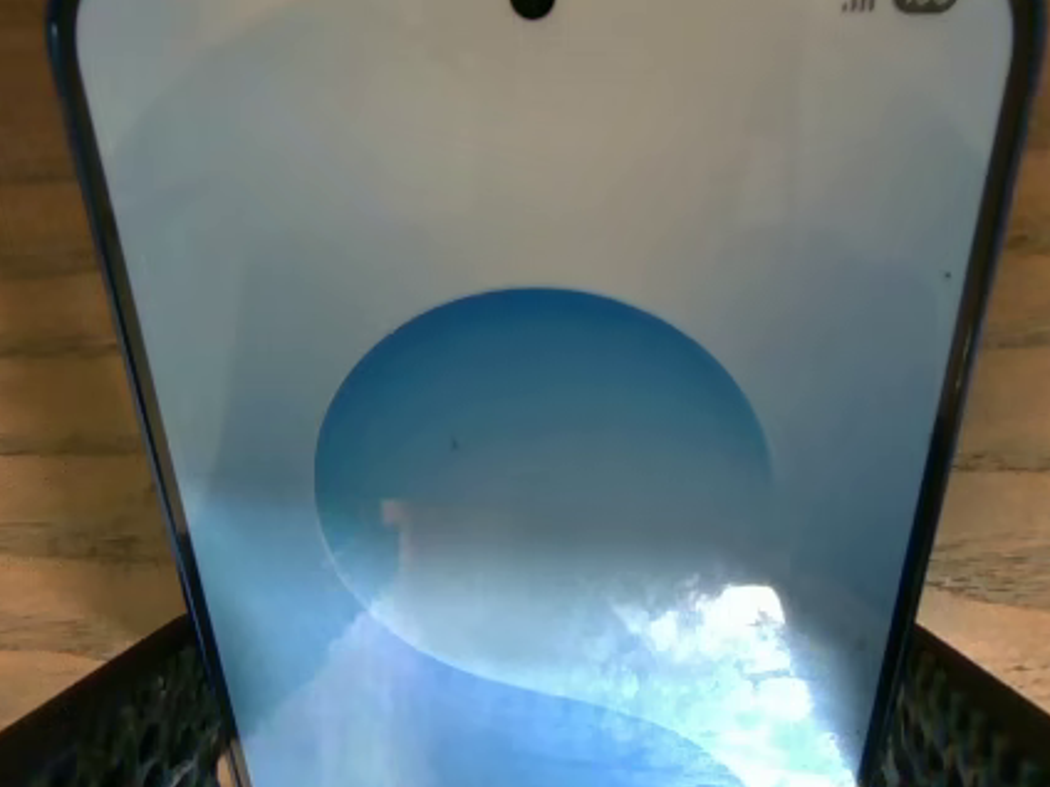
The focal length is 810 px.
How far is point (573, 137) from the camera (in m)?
0.063
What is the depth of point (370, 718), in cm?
8.8
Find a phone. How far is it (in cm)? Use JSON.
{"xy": [548, 201], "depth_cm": 6.5}
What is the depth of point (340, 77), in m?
0.062
